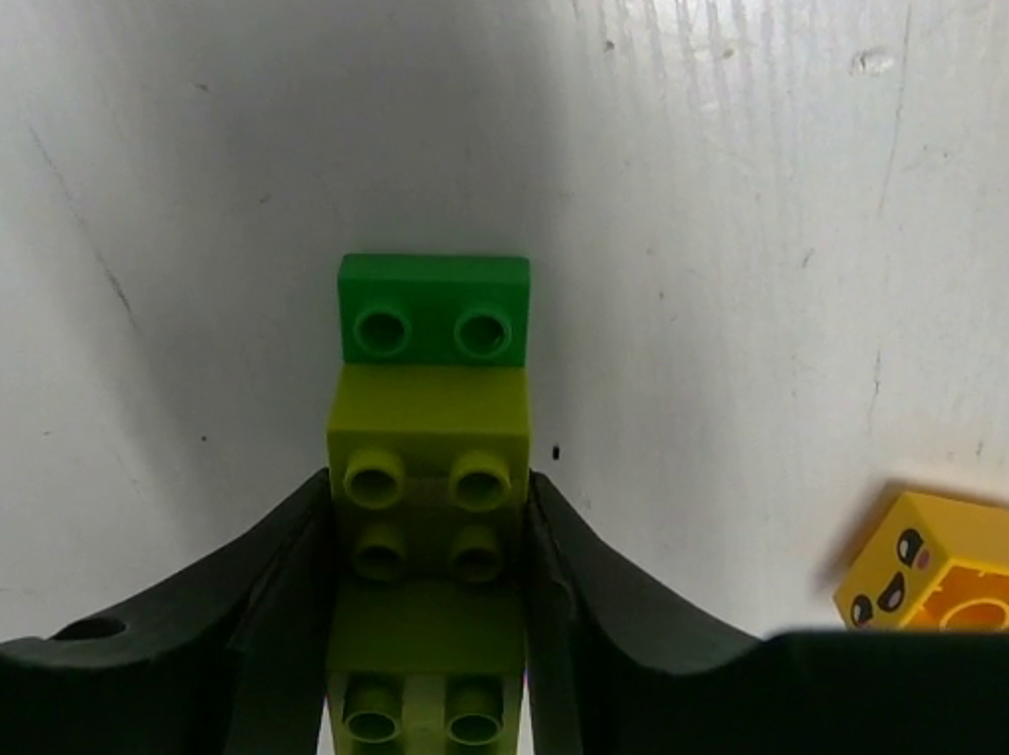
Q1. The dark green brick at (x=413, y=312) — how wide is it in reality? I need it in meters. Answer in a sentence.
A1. The width across the dark green brick at (x=413, y=312) works out to 0.018 meters.

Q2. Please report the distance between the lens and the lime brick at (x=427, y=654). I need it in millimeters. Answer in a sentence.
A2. From where the picture was taken, the lime brick at (x=427, y=654) is about 125 millimeters away.

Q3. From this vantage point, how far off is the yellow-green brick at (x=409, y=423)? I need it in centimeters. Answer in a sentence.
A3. The estimated depth of the yellow-green brick at (x=409, y=423) from the camera is 11.8 centimeters.

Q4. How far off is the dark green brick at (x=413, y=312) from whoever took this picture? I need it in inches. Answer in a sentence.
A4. The dark green brick at (x=413, y=312) is at a depth of 4.9 inches.

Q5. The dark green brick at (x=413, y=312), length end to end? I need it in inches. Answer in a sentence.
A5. A ruler laid along the dark green brick at (x=413, y=312) would read about 1.2 inches.

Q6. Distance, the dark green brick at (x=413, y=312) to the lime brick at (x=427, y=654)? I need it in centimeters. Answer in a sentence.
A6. The direct distance between the dark green brick at (x=413, y=312) and the lime brick at (x=427, y=654) works out to 5.5 centimeters.

